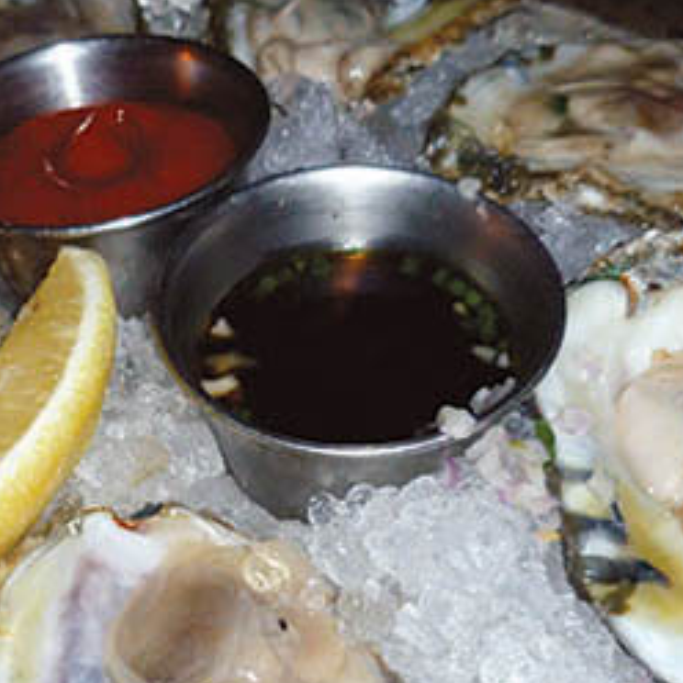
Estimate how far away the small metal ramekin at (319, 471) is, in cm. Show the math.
Edge pixels: (205, 420), (538, 237)
Real span ≈ 6.6 cm
Span in pixels = √((538 - 205)² + (420 - 237)²) = 380 px
Focal length ≈ 1110 px
Distance = focal length · real span / span in pixels = 1110 · 6.6 / 380 = 19.3 cm
